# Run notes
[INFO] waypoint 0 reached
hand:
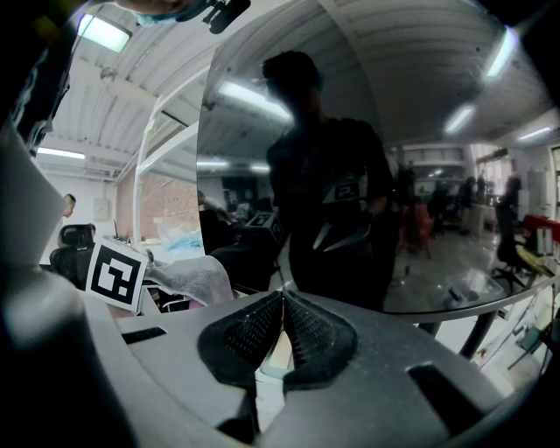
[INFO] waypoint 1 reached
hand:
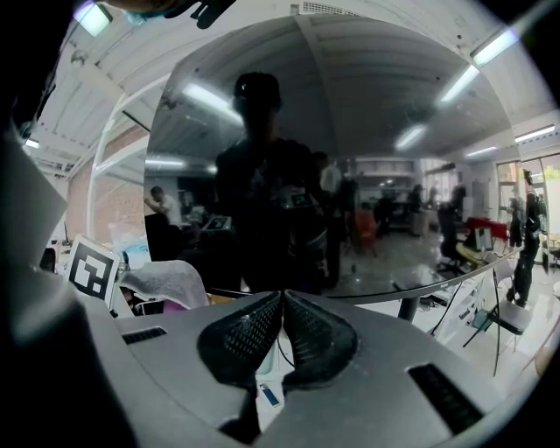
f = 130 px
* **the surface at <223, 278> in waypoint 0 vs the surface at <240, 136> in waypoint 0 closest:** the surface at <240, 136> in waypoint 0
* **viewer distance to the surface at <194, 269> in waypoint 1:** 20.3 cm
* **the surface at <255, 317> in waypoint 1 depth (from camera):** 7.5 cm
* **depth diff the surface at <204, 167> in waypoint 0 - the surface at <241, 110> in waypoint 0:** 5.7 cm
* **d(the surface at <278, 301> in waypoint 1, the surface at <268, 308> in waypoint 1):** 1.4 cm
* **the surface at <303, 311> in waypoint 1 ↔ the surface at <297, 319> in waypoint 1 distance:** 1.2 cm
